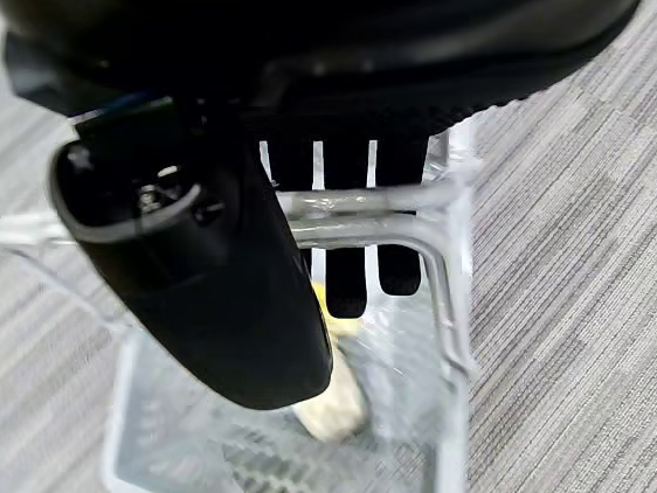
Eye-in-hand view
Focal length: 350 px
What distance separates the point at (548, 251) from the camera? Tell me briefly. Maybe 60.5 centimeters.
Is the point at (513, 417) nearer the camera than the point at (33, 299), or is it the reverse? Tell me briefly. The nearer one is the point at (513, 417).
Please report the distance between the lens and the point at (23, 307). Tell me briefly. Depth: 71.7 centimeters.
What's the distance from my viewpoint to the point at (308, 113)? Tell me briefly. About 6.3 centimeters.
what is distance of the point at (492, 354) to the camera
Tell me briefly. Approximately 56.1 centimeters.
Could you estimate how far the point at (602, 444) is from the camera? Tell me briefly. Looks like 50.5 centimeters.
